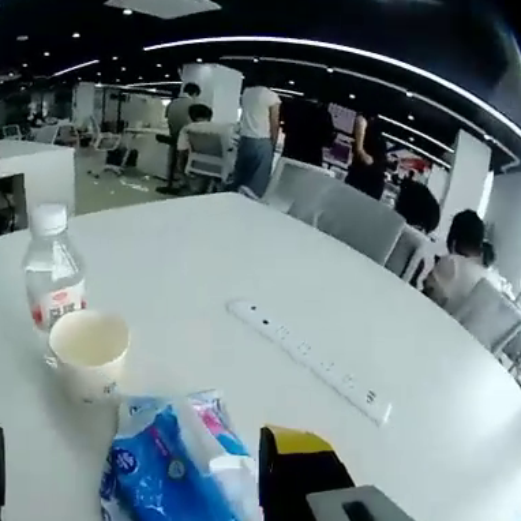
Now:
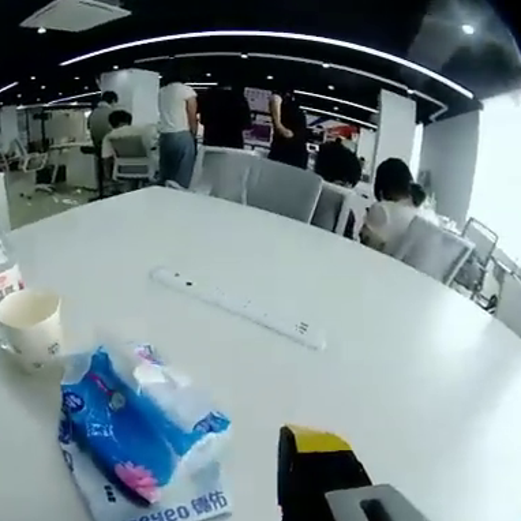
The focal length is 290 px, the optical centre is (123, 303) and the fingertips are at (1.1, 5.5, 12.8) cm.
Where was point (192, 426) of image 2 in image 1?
out of view
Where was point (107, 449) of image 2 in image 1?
out of view
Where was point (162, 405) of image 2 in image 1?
[229, 495]
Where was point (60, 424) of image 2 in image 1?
[103, 476]
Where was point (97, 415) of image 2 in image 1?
[150, 483]
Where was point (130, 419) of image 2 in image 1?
[186, 494]
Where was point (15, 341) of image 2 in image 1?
[66, 368]
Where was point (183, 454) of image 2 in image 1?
out of view
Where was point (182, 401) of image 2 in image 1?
[249, 494]
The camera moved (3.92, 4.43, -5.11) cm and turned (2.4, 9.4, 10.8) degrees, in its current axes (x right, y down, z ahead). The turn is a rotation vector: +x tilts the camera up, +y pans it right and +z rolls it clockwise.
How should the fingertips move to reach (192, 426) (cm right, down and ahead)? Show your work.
Match in image 1: out of view, so can't triangulate
Depth ~ 19.0 cm
Right of the camera ~ 4.9 cm
Down from the camera ~ 8.8 cm
From the fingertips = (right, down, depth) - fingertips = (4.9, 8.8, 19.0) - (1.1, 5.5, 12.8) = (3.8, 3.3, 6.2) cm
Is that point where the fingertips would close? no
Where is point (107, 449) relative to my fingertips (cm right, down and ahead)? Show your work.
Match in image 1: out of view, so can't triangulate
Depth ~ 21.3 cm
Right of the camera ~ -1.4 cm
Down from the camera ~ 11.8 cm
From the fingertips = (right, down, depth) - fingertips = (-1.4, 11.8, 21.3) - (1.1, 5.5, 12.8) = (-2.5, 6.3, 8.5) cm
Is that point where the fingertips would close? no
